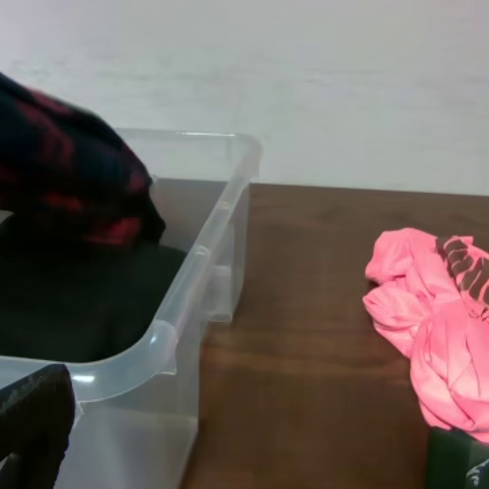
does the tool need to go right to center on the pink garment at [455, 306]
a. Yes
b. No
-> a. Yes
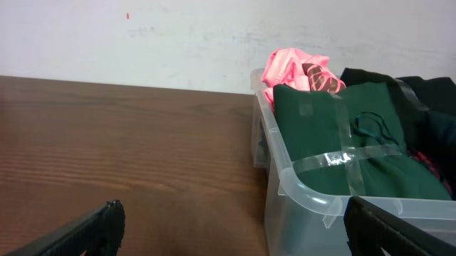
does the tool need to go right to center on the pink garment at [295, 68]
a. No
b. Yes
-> b. Yes
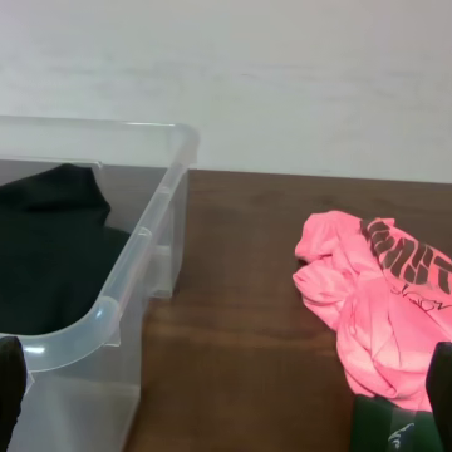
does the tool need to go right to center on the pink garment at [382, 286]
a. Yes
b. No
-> a. Yes
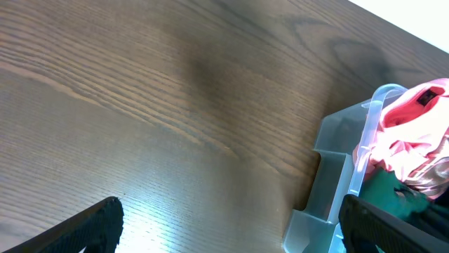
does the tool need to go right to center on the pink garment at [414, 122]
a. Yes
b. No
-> a. Yes
